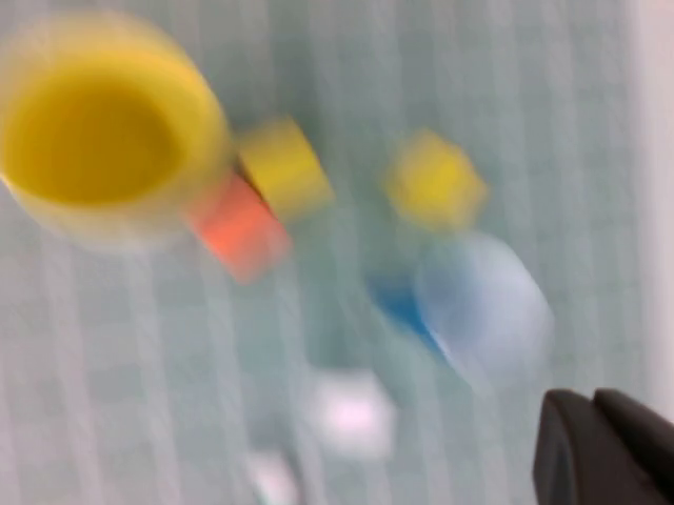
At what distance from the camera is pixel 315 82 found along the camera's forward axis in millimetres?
392

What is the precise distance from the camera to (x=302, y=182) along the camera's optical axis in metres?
0.361

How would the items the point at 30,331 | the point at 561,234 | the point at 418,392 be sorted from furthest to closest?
the point at 561,234 > the point at 418,392 > the point at 30,331

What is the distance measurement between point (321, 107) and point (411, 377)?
182mm

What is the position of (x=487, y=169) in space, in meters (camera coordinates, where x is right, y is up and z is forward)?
(0.106, 0.062, 0.430)

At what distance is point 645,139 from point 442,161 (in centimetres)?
18.0

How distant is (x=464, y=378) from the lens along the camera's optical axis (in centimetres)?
43.0

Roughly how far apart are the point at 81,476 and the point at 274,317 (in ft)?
0.451

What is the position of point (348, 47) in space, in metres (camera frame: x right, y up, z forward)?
(0.012, 0.134, 0.399)

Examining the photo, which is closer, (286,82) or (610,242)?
(286,82)

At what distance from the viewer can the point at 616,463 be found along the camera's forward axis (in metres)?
0.086

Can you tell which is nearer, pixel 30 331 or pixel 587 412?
pixel 587 412

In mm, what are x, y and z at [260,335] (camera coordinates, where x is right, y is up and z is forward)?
(-42, -45, 385)

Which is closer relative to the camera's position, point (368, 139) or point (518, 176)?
point (368, 139)

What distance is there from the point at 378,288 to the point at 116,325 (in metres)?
0.160

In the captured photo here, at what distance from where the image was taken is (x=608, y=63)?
458 millimetres

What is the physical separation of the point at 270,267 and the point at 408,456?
0.155m

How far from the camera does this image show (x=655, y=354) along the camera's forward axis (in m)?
0.476

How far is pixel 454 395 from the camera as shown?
1.402ft

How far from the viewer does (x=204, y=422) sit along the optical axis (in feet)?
1.232

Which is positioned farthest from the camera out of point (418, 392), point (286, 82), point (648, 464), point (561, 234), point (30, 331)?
point (561, 234)

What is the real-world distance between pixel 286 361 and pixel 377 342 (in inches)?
2.38

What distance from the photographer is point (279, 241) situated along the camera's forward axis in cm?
38.8
